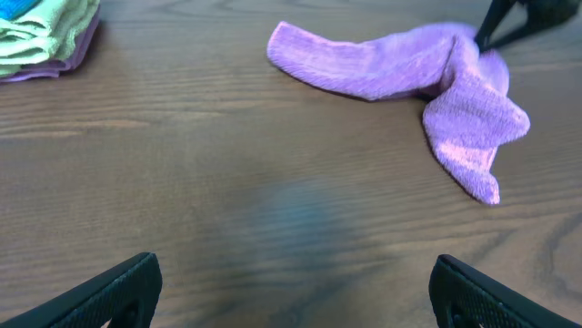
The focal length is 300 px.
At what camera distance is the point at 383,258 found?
0.221 m

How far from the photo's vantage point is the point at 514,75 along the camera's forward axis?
15.05 inches

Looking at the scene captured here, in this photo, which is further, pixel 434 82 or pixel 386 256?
pixel 434 82

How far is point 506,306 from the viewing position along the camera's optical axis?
0.207ft

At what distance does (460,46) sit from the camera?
30.0cm

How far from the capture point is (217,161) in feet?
0.877

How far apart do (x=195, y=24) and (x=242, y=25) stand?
67mm

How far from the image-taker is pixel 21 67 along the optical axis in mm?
302

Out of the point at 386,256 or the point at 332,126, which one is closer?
the point at 386,256

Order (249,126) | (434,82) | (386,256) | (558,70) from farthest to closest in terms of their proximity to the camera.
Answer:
(558,70), (434,82), (249,126), (386,256)

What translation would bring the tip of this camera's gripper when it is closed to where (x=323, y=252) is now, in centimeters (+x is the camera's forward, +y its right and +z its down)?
(12.6, 2.3, 3.2)

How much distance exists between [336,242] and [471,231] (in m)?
0.113

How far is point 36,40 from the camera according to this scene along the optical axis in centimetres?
27.9

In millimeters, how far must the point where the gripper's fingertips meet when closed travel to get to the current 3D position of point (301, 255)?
128

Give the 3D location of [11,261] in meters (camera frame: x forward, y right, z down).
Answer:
(0.204, -0.196, 0.067)

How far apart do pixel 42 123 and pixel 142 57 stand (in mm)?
132

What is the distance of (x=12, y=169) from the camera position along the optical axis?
0.819ft

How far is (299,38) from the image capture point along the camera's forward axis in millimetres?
353

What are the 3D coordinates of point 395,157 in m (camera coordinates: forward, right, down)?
(0.283, 0.098, -0.007)

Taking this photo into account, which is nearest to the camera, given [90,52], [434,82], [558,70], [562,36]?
[434,82]

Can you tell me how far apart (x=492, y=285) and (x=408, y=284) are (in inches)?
6.04

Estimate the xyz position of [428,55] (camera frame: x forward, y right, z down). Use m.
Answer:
(0.312, 0.144, -0.116)

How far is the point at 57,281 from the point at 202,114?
0.592 feet

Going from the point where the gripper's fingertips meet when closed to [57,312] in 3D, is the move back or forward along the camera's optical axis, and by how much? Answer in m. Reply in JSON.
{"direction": "back", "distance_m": 0.037}

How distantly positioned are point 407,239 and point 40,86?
15.79 inches

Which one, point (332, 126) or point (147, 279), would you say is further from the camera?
point (332, 126)

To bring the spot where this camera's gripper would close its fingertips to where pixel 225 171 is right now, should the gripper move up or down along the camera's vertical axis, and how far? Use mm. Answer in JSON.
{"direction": "up", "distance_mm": 28}
